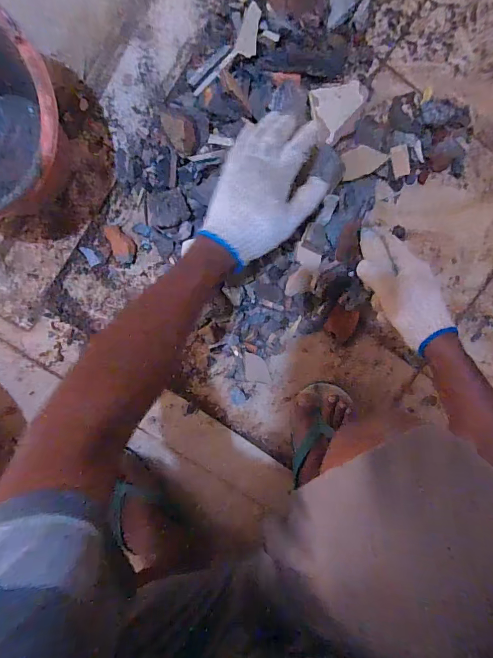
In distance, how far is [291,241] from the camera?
567 millimetres

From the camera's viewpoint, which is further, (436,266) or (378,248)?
(436,266)

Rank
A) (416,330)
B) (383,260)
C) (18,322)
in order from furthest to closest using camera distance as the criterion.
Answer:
(18,322) → (383,260) → (416,330)

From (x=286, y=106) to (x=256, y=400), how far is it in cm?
42.3

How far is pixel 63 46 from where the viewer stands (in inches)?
21.79

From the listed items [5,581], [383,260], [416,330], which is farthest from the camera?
[383,260]

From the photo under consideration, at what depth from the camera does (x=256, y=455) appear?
60.0 cm

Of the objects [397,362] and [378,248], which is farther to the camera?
[397,362]

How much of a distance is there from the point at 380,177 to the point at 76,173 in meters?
0.451

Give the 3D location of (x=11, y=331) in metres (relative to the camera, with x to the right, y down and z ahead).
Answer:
(-0.363, 0.006, 0.583)

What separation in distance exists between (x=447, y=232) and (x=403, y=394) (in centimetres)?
26.4

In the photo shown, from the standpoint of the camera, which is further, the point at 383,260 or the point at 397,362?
the point at 397,362

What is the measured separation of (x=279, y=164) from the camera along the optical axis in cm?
43.6

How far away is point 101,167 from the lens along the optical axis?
57.4 centimetres

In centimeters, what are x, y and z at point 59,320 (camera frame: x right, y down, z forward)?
(-29.1, -1.0, 58.9)

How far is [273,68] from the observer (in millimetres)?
542

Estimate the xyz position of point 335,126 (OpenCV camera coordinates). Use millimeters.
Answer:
(128, -285, 556)

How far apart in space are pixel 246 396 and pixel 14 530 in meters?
0.423

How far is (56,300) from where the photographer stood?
587 mm

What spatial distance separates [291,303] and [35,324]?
15.74 inches

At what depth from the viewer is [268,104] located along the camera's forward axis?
0.520 meters

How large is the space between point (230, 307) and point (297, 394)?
0.178 metres

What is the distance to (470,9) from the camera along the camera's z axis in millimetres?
565
